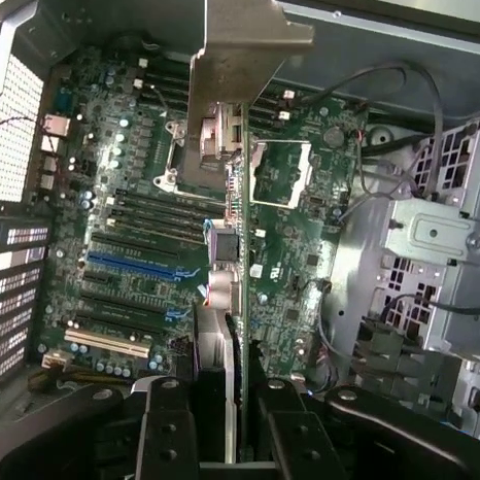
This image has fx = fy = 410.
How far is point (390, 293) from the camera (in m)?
0.404
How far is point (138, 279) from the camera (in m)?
0.411
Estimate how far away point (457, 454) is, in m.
0.078
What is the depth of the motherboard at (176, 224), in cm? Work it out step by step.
Real span ≈ 29.2 cm
Edges: (47, 200), (333, 255)
Span in pixels = √((333 - 47)² + (255 - 200)²) = 291 px
Depth = focal length · real span / span in pixels = 410 · 29.2 / 291 = 41.1 cm
